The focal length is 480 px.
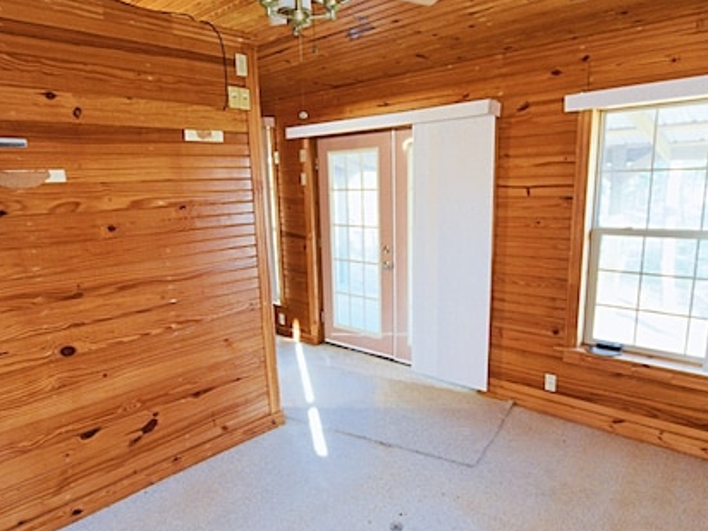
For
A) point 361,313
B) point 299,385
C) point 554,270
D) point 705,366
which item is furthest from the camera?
point 361,313

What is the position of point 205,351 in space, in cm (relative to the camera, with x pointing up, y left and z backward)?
(-48, 82, -266)

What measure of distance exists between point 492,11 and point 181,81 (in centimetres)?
160

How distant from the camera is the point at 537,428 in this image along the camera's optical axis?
9.54ft

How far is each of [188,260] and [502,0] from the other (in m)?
2.02

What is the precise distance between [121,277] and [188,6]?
55.3 inches

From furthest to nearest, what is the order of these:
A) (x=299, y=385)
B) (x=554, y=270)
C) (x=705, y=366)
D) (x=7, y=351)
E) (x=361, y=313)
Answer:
(x=361, y=313), (x=299, y=385), (x=554, y=270), (x=705, y=366), (x=7, y=351)

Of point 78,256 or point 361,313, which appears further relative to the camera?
point 361,313

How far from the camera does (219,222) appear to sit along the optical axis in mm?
2671

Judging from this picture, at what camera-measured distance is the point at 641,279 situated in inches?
108

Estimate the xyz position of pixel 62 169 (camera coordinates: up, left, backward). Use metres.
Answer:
(0.40, 1.24, -2.10)

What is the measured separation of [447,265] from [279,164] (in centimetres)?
207

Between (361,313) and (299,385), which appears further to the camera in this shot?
(361,313)

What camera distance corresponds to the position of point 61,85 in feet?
6.81

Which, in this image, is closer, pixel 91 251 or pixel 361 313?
pixel 91 251

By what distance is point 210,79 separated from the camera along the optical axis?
101 inches

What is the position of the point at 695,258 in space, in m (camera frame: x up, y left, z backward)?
(0.03, -1.82, -2.54)

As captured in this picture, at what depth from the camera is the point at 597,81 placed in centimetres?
269

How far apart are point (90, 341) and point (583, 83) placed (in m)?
2.90

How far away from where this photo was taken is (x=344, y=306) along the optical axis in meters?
4.49

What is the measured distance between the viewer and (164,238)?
244 cm

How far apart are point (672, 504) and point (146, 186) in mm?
2909

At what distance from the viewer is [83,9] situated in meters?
2.11
